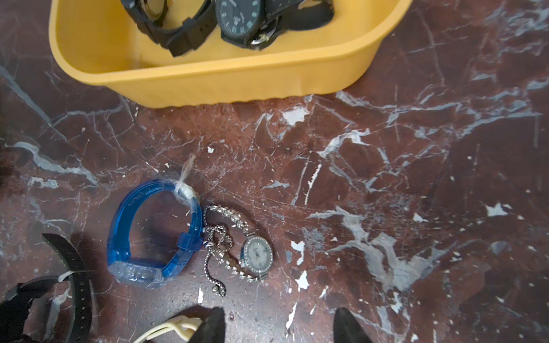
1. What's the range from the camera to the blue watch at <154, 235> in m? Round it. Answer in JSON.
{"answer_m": 0.20}
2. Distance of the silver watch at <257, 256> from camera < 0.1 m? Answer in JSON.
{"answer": false}
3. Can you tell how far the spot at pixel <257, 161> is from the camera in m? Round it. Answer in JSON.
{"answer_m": 0.20}
